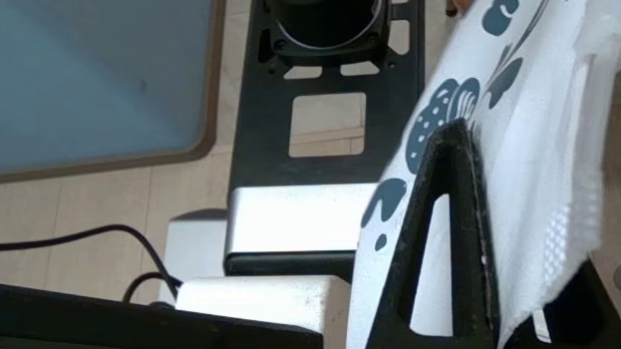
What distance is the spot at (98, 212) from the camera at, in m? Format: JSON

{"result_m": 1.327}

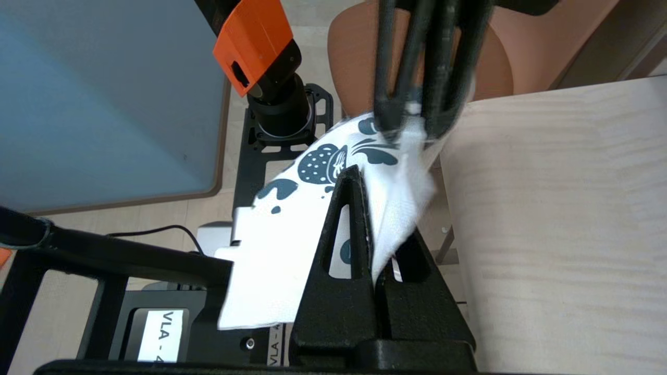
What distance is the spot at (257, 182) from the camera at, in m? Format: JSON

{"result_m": 0.525}

